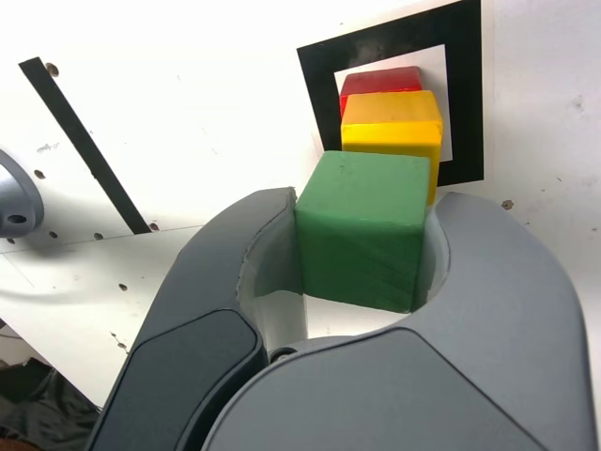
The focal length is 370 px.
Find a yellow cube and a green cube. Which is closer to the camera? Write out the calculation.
Yellow cube: at (382, 122), depth ~ 14.4 cm
Green cube: at (362, 202), depth ~ 10.9 cm
Comparison: 10.9 < 14.4
Closer: green cube
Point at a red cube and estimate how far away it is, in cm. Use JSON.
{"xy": [399, 79], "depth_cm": 18.8}
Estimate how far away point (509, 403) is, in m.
0.05
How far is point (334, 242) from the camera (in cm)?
11.1
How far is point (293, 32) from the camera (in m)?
0.21
